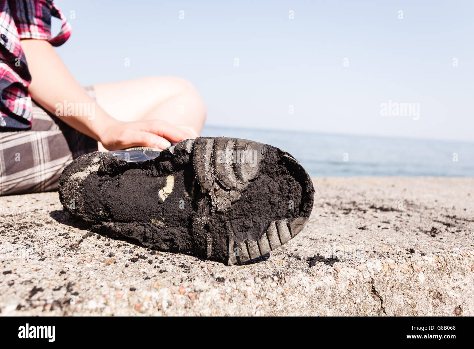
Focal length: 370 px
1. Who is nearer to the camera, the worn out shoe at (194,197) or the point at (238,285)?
point at (238,285)
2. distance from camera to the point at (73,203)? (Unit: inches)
17
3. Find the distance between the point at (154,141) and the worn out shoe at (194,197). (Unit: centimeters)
11
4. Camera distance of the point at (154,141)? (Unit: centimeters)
47
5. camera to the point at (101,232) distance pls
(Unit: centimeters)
44
